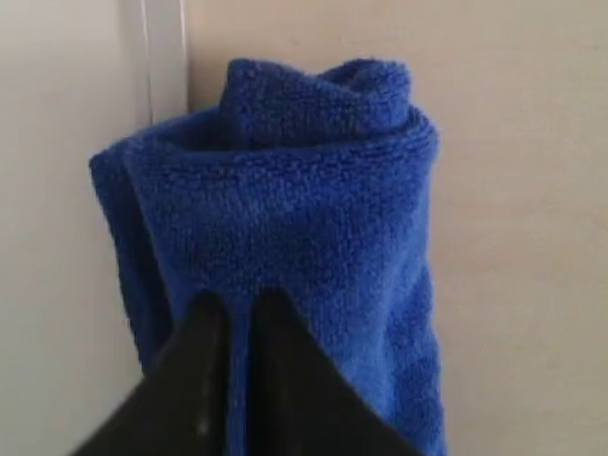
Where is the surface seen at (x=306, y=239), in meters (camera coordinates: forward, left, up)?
(0.135, -0.001, -0.002)

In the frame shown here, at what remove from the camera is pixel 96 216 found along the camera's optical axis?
18.7cm

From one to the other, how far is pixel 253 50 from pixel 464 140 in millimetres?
60

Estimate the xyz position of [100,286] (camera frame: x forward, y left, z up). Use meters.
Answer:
(0.193, 0.056, -0.016)

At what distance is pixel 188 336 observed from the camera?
99 millimetres

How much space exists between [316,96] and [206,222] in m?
0.033

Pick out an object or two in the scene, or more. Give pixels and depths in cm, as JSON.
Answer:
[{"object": "blue cloth", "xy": [282, 213], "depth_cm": 13.3}]

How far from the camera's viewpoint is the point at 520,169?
0.631 feet

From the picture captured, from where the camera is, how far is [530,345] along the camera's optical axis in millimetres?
206

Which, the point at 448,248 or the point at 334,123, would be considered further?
the point at 448,248

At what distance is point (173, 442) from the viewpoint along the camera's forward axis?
0.075 metres

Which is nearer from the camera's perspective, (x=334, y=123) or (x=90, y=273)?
(x=334, y=123)

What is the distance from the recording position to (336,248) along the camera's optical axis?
0.137 metres

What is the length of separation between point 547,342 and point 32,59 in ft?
0.520

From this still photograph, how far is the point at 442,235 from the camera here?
19.6 cm

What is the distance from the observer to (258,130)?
140 millimetres

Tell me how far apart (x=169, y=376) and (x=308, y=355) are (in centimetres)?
1.9

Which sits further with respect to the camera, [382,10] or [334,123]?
[382,10]
